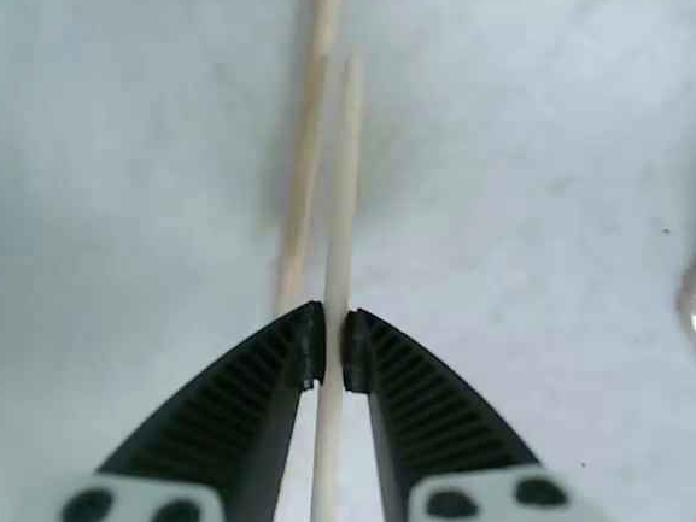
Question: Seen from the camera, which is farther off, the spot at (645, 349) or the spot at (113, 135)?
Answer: The spot at (645, 349).

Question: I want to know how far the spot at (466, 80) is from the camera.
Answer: 13.9 cm from the camera.

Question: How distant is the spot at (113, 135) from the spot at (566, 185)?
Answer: My estimate is 12.0 cm.

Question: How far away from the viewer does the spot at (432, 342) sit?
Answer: I'd estimate 15.9 cm.

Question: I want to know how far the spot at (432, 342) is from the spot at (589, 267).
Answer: It's about 5.0 cm.

